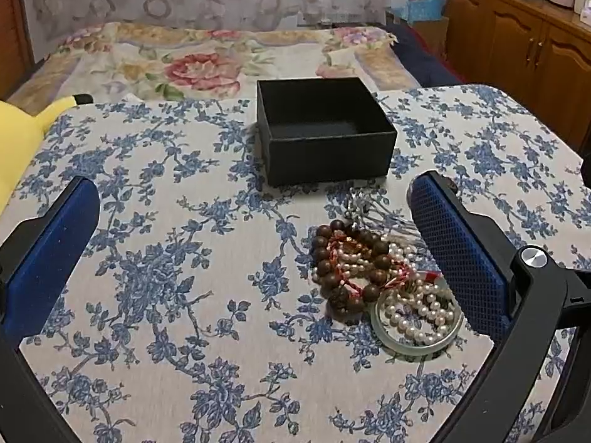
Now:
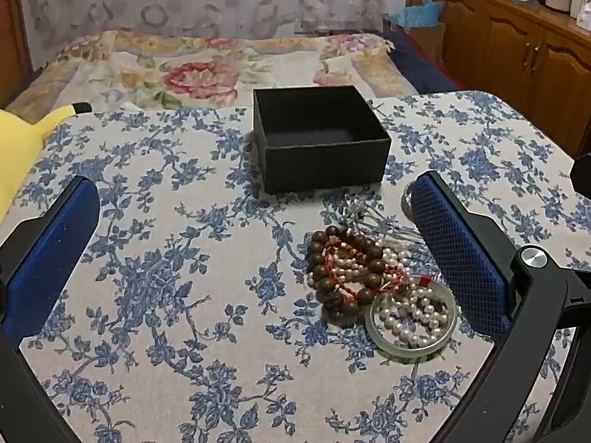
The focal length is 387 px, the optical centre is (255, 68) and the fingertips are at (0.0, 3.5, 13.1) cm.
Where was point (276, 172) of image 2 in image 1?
[280, 165]
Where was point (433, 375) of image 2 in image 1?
[439, 373]
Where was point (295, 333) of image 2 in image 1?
[299, 330]
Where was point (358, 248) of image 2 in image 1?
[363, 243]
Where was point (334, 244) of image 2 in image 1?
[339, 238]
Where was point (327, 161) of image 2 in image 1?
[332, 154]
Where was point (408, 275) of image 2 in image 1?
[415, 271]
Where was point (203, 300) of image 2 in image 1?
[205, 295]
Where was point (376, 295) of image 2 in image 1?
[382, 291]
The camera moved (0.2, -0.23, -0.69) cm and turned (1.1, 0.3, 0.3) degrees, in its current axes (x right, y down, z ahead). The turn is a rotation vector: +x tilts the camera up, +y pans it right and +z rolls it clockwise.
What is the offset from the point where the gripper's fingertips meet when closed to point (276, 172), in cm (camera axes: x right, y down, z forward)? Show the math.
Same point in image 1: (280, 165)
Lens distortion: small
Corrected for the turn = (280, 165) rotated by (-1.1, -0.3, -0.3) degrees = (279, 173)
Disparity in x = 279 − 276 = 3 px, too small to triangulate
Depth by eye ≈ 36.3 cm
Right of the camera ≈ 2.1 cm
Down from the camera ≈ 10.0 cm
From the fingertips = (right, down, depth) − fingertips = (2.1, 10.0, 36.3) − (0.0, 3.5, 13.1) = (2.1, 6.5, 23.2) cm
Would closing now pinch that exact spot? no
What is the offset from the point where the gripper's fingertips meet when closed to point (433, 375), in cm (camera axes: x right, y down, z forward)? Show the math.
Same point in image 1: (439, 373)
Lens distortion: too large to triangulate
Depth by eye ≈ 18.0 cm
Right of the camera ≈ 12.2 cm
Down from the camera ≈ 21.1 cm
From the fingertips = (right, down, depth) − fingertips = (12.2, 21.1, 18.0) − (0.0, 3.5, 13.1) = (12.2, 17.6, 4.9) cm
Would closing now pinch that exact spot? no
